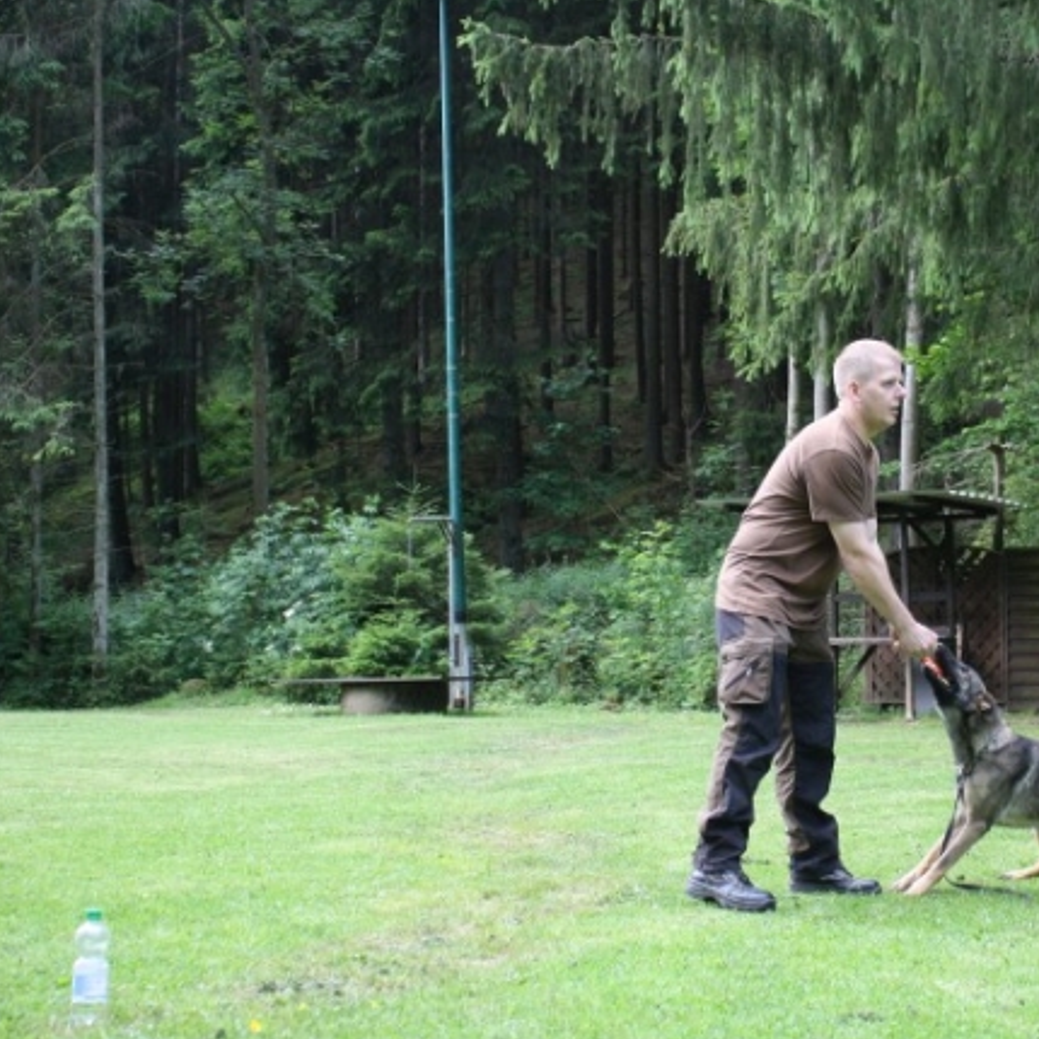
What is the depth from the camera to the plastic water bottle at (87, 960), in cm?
497.3
